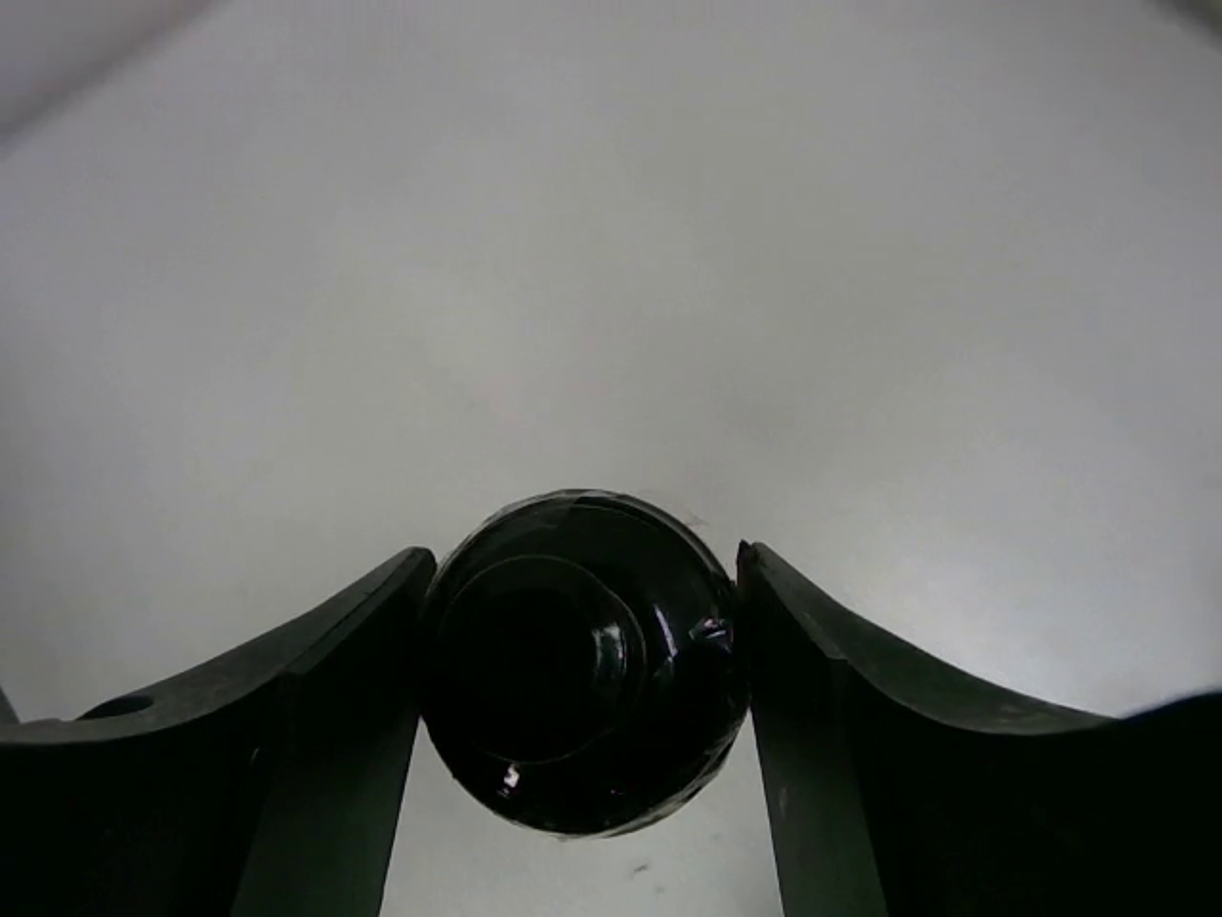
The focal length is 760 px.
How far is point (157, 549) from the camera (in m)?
0.370
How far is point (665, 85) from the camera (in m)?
0.432
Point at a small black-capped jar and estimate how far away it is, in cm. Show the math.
Pixel: (587, 679)
Edges: (574, 491), (593, 834)
Size in pixels = sqrt((593 - 574)**2 + (834 - 491)**2) = 344 px
True size ~ 5.6 cm
Depth = focal length * true size / size in pixels = 760 * 5.6 / 344 = 12.4 cm
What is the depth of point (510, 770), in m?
0.117
